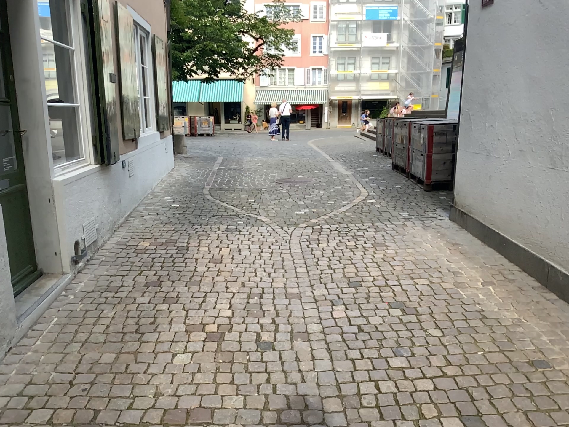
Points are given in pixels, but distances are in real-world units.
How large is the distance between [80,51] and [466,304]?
3.69m

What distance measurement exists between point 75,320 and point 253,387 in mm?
1309

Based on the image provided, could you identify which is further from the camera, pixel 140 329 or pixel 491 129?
pixel 491 129

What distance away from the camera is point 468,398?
2.21 m

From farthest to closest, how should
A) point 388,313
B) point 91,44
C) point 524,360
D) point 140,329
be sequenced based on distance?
point 91,44 > point 388,313 > point 140,329 > point 524,360

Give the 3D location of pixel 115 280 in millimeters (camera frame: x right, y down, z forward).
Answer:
(-1238, 501, 3562)

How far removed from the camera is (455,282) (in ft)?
11.5

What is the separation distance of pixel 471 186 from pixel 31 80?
387 cm

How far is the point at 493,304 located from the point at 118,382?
93.0 inches

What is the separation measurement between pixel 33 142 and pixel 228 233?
2038mm

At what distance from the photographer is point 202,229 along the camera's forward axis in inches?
194

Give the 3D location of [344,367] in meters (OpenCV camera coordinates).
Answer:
(0.34, 0.81, 2.50)

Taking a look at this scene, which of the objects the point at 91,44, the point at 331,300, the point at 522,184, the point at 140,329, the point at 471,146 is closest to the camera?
the point at 140,329

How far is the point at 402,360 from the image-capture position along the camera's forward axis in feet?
8.31

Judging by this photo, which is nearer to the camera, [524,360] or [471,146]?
[524,360]

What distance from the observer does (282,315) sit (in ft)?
10.1

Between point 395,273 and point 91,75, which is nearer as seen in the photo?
point 395,273

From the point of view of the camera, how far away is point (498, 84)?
13.3 ft

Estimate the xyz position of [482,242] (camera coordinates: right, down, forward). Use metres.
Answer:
(1.85, 0.26, 4.32)

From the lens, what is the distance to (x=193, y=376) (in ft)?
7.88

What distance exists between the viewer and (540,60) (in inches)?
135

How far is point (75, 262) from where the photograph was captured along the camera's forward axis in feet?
12.3

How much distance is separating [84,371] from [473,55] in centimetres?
428
